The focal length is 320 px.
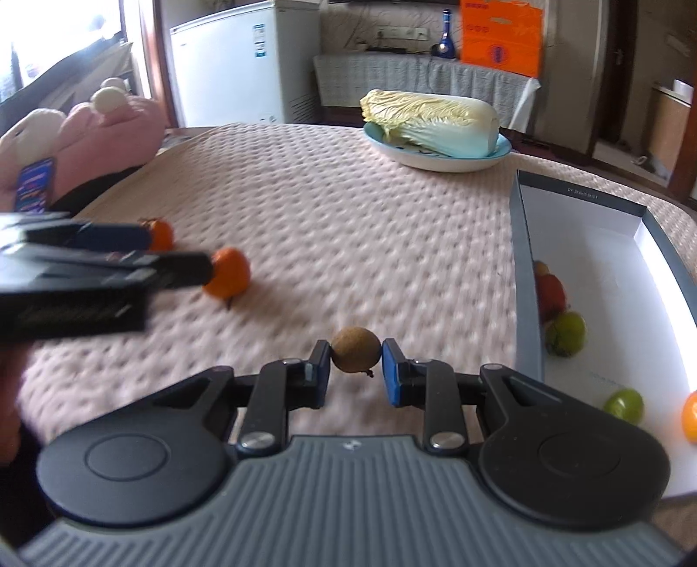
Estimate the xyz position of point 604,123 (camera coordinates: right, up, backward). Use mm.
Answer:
(2473, 1434, -2230)

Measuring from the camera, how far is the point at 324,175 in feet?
1.233

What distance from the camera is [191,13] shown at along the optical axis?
1.601m

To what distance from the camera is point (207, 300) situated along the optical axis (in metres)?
0.225

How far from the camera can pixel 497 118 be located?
362mm

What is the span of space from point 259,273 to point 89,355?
0.157 m

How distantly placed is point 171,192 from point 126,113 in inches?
7.23

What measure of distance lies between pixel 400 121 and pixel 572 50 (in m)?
1.877

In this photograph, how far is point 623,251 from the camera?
0.253 m

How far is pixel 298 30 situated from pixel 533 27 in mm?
1295

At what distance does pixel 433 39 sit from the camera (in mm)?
1610

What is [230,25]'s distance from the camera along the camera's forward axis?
52.62 inches

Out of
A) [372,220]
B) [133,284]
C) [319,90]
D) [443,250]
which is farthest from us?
[319,90]

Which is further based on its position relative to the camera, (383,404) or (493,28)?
(493,28)

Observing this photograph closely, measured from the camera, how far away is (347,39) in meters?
1.791

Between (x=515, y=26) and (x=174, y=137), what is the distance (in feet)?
5.020

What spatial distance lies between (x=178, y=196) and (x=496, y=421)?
0.401 meters

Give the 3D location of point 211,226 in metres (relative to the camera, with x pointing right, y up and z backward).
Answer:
(-0.143, 0.042, -0.299)

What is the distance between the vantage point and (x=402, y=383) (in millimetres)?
97

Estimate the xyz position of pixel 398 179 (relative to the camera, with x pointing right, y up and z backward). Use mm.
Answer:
(51, 103, -364)

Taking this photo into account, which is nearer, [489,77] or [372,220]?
[372,220]

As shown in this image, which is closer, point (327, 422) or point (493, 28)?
point (327, 422)

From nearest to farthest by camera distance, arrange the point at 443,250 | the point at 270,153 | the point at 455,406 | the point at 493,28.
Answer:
1. the point at 455,406
2. the point at 443,250
3. the point at 270,153
4. the point at 493,28
